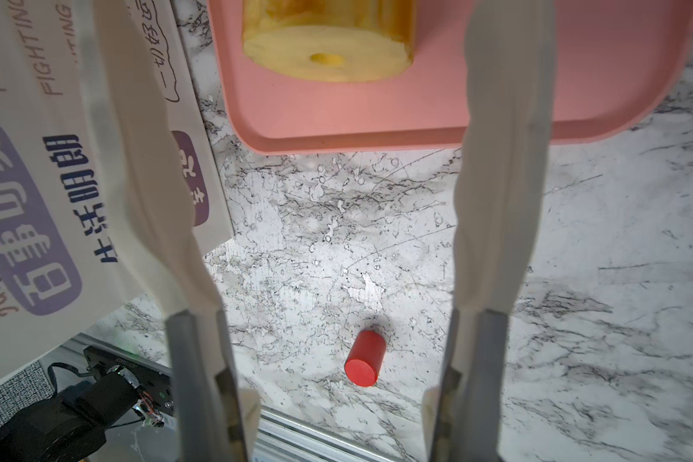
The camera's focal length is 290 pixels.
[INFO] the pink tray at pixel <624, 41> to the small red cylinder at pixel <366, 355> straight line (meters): 0.240
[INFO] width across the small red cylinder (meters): 0.028
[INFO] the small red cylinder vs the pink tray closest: pink tray
